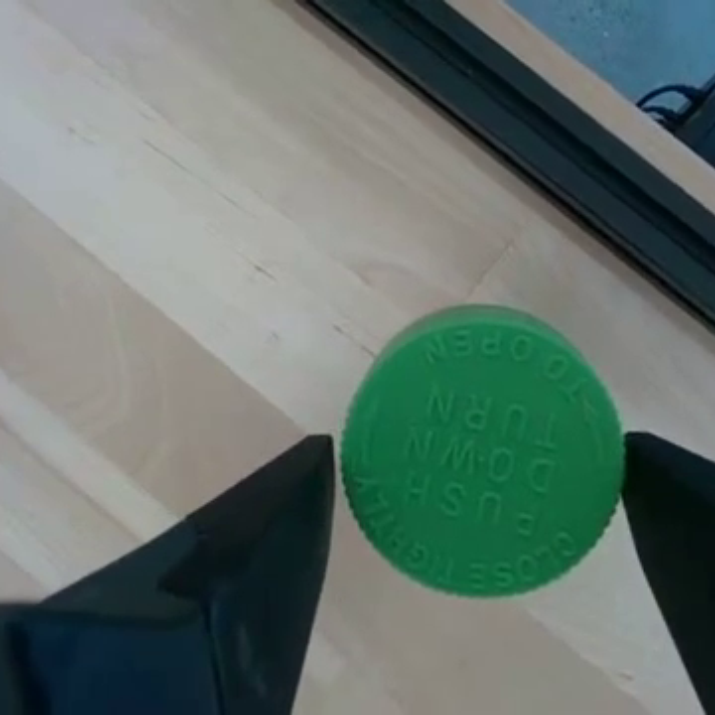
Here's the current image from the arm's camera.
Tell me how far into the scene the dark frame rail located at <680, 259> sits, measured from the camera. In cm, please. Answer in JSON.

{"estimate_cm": 17.1}

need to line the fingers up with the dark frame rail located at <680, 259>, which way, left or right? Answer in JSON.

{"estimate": "right"}

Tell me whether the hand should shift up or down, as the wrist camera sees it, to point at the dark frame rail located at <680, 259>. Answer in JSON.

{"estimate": "up"}

